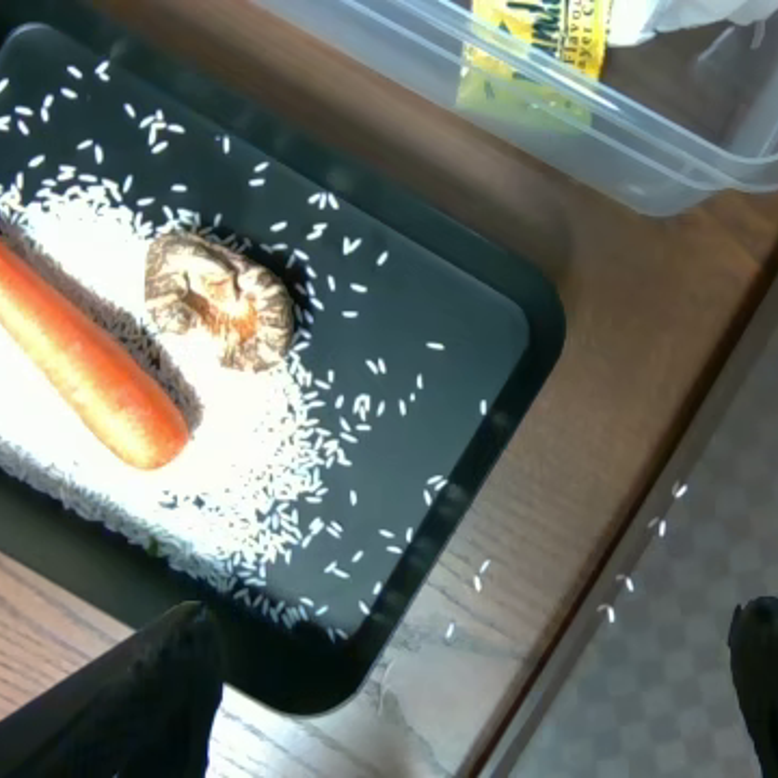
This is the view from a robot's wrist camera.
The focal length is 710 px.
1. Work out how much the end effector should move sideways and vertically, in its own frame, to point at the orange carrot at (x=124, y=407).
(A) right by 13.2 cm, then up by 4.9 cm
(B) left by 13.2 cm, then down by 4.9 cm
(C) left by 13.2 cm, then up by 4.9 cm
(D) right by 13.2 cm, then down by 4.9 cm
B
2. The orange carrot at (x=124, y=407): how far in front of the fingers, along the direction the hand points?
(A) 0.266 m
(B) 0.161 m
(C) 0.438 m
B
